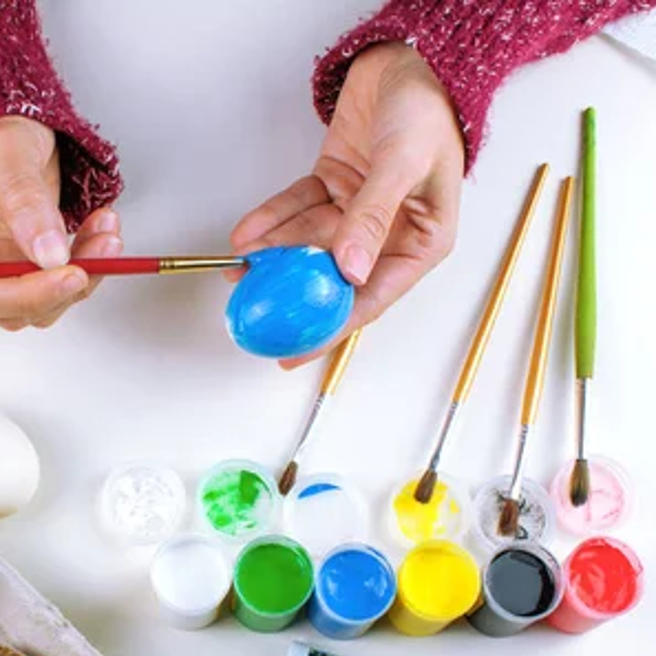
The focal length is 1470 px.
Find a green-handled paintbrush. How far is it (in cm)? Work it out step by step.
Pixel: (584, 303)
Edge pixels: (579, 502), (588, 109)
Apparent size = sqrt((588 - 579)^2 + (502 - 109)^2) = 393 px
Real size ≈ 18.9 cm
Distance = focal length * real size / apparent size = 1470 * 18.9 / 393 = 70.7 cm
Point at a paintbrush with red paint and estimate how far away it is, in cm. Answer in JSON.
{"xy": [27, 270], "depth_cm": 62.5}
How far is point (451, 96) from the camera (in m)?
0.68
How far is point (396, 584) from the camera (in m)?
0.65
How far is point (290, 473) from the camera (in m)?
0.69
